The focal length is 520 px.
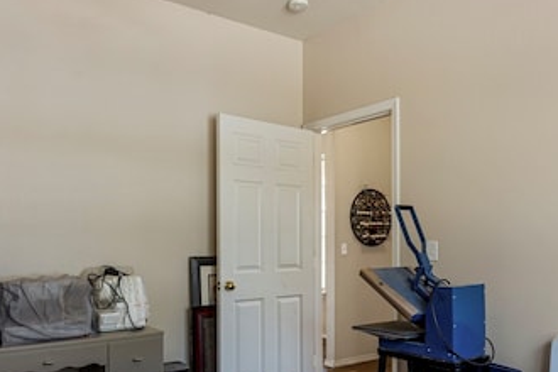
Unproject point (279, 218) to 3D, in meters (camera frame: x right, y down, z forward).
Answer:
(0.01, 0.25, 3.85)

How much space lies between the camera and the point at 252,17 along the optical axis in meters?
3.91

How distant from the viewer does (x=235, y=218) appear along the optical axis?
3626mm

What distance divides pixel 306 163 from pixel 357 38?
0.97m

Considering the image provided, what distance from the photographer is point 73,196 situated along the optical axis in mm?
3245

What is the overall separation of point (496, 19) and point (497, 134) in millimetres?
626

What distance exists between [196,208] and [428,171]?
160cm

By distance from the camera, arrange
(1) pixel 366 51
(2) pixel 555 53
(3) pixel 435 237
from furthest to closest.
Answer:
(1) pixel 366 51, (3) pixel 435 237, (2) pixel 555 53

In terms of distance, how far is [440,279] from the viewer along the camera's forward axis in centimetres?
274

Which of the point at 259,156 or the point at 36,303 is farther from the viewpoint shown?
the point at 259,156

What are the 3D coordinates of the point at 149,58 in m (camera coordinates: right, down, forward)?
(-0.85, -0.83, 3.62)

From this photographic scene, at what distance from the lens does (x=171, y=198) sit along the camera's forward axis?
361cm

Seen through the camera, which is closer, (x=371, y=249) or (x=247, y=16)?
(x=247, y=16)

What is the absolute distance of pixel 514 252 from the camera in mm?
2651

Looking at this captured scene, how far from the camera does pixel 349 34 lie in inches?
152

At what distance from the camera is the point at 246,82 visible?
13.2 ft

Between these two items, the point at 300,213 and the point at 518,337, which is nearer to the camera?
the point at 518,337

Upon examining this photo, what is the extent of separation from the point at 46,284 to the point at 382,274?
1795 mm

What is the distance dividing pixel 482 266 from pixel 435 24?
1.48m

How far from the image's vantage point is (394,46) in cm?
349

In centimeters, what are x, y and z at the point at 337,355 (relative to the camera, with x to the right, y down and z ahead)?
(60, 173, 512)

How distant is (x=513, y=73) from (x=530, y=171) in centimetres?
53

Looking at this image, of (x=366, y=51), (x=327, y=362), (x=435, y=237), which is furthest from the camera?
(x=327, y=362)
